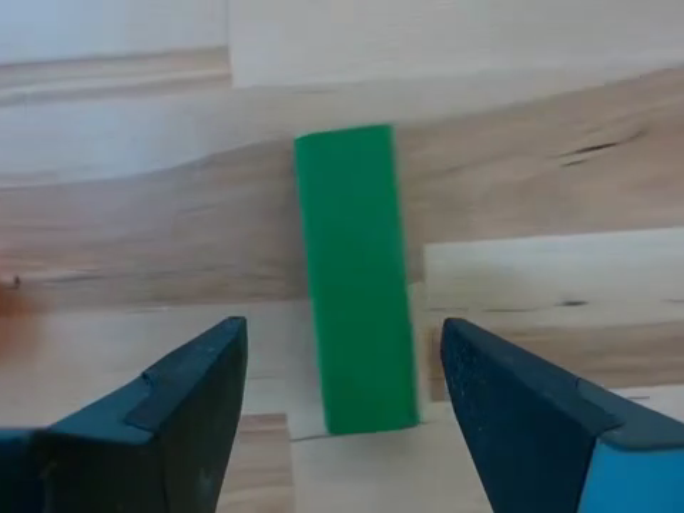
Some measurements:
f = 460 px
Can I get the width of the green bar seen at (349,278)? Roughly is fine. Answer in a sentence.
The width of the green bar seen at (349,278) is 2 centimeters.

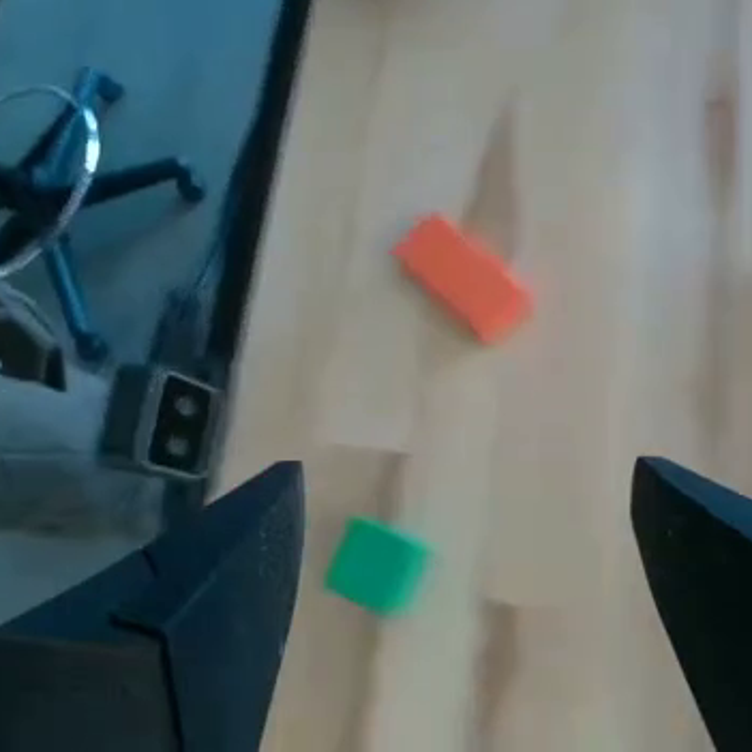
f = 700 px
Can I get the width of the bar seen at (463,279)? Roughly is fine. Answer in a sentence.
The width of the bar seen at (463,279) is 4 centimeters.

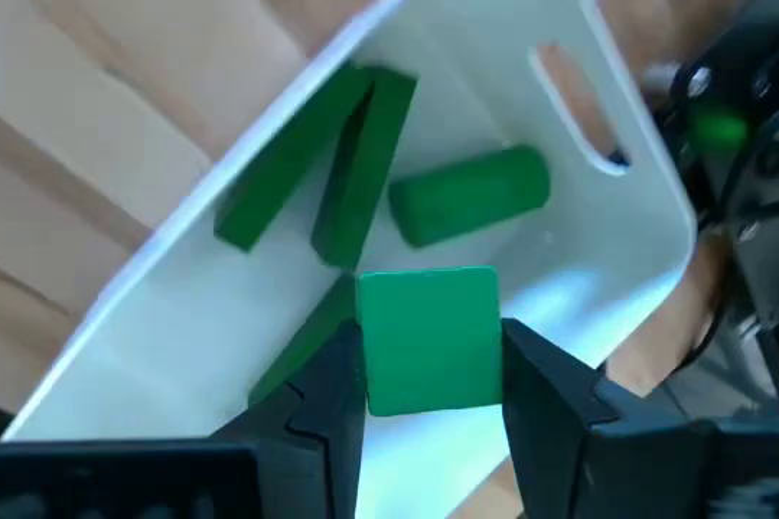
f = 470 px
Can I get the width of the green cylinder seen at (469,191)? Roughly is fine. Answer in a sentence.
The width of the green cylinder seen at (469,191) is 3 centimeters.

